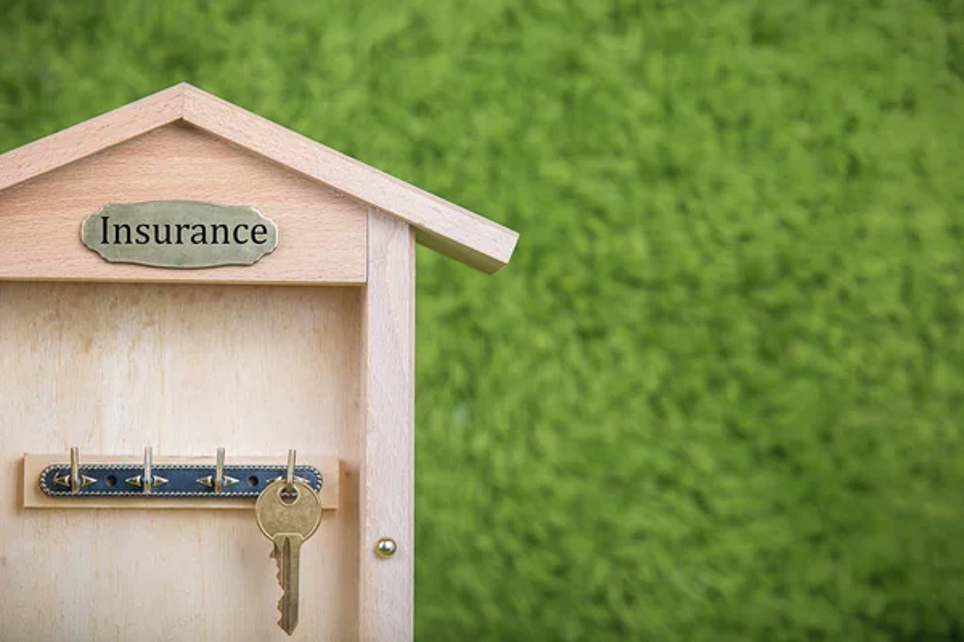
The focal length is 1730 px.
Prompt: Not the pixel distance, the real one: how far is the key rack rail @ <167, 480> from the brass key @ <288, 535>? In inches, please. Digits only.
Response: 2

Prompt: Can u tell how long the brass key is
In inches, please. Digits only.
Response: 2

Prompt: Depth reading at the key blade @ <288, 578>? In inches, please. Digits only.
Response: 24

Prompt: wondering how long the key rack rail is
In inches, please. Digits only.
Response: 5

